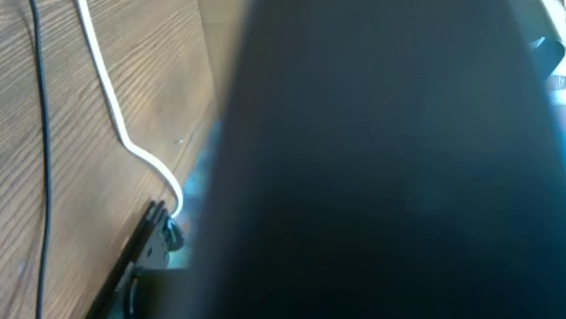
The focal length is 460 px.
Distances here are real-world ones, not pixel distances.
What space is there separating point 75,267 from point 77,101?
171mm

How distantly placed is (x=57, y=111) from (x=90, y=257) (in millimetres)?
160

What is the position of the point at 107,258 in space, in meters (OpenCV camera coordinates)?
(-0.200, 0.113, 0.551)

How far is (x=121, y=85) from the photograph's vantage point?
23.41 inches

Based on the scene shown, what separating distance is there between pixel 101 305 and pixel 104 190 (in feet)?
0.41

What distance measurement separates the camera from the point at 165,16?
2.441 ft

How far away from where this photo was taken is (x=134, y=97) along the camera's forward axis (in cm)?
62.9

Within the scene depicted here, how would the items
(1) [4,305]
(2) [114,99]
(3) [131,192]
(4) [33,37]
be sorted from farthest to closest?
(3) [131,192] > (2) [114,99] > (4) [33,37] > (1) [4,305]

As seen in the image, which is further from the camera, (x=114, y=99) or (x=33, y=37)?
(x=114, y=99)

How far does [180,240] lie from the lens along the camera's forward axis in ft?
2.30

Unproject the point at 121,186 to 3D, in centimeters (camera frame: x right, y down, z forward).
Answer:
(-19.9, 3.2, 58.9)

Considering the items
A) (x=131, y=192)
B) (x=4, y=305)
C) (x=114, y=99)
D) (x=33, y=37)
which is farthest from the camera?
(x=131, y=192)

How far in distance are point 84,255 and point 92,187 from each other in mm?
72

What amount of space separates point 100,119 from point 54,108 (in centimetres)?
8.2

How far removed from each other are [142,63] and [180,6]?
20.6 cm

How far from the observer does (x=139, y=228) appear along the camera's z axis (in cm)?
62.2

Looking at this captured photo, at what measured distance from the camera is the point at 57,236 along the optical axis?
1.517 ft

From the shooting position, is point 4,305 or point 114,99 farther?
point 114,99

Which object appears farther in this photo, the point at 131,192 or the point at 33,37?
the point at 131,192

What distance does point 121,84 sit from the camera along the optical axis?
59.4 cm

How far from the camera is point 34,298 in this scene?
1.410ft

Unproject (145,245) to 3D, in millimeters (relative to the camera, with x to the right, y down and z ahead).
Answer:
(-168, 106, 589)

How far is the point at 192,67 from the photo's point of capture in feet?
2.82
